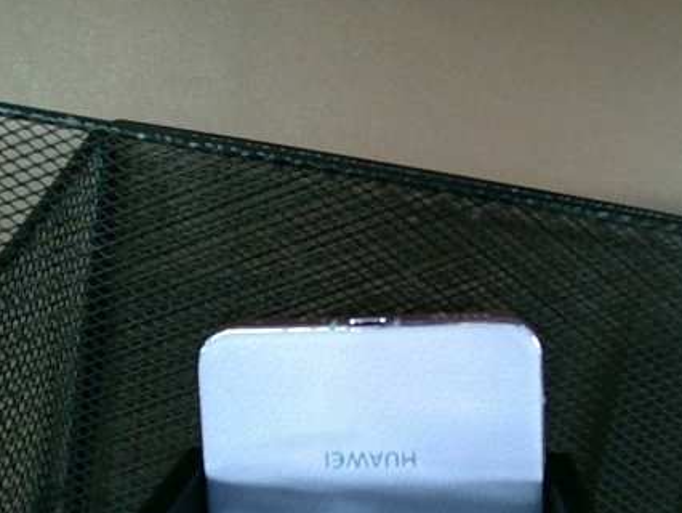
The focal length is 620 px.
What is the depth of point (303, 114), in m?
0.219
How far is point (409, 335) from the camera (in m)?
0.137
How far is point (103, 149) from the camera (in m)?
0.205
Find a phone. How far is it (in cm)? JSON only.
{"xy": [375, 444], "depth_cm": 13.5}
